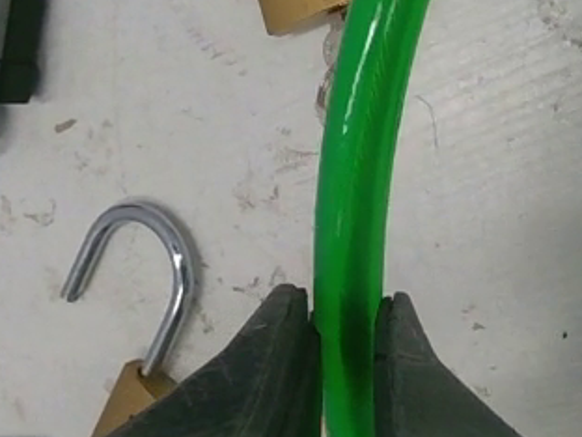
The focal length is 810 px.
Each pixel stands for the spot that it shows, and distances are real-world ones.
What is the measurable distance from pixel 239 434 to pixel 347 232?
0.054 m

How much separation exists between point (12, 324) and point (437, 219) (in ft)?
0.688

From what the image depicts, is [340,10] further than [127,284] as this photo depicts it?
No

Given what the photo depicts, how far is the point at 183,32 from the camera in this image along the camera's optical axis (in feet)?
0.992

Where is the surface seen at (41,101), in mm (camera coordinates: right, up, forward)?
(-101, 48, 343)

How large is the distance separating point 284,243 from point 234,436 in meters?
0.215

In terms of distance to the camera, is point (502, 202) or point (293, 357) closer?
point (293, 357)

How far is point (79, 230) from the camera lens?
34.5 centimetres

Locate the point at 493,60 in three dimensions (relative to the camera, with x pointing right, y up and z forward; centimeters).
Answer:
(6.3, 4.9, 24.7)

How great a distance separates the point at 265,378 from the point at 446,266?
0.176 meters

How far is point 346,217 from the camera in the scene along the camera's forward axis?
13.1cm

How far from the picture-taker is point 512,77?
0.804ft

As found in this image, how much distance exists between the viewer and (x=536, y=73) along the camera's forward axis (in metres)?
0.241

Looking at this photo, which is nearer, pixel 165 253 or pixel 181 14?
pixel 181 14

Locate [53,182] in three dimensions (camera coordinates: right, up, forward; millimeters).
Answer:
(-98, 15, 348)

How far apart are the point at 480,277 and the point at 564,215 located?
35 millimetres

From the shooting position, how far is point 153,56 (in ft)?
1.019

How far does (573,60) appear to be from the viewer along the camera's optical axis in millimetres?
235

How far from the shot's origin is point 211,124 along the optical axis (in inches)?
11.94

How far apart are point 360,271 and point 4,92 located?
234mm

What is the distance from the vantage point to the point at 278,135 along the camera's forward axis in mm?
290

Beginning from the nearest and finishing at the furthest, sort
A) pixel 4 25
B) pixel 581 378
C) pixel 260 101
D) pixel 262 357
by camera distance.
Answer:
pixel 262 357 → pixel 581 378 → pixel 260 101 → pixel 4 25

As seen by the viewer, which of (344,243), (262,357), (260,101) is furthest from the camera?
(260,101)
